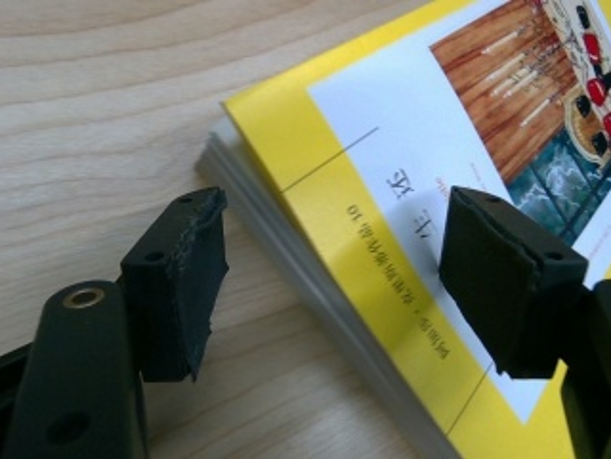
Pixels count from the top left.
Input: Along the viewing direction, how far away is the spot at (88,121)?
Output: ~10.9 centimetres.
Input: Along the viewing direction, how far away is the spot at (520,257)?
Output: ~7.2 centimetres.
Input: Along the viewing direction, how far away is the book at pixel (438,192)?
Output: ~10.7 centimetres.
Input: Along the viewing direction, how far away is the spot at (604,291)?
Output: ~6.8 centimetres.
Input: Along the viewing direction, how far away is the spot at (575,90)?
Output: ~15.7 centimetres.
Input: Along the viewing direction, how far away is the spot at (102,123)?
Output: ~11.0 centimetres.
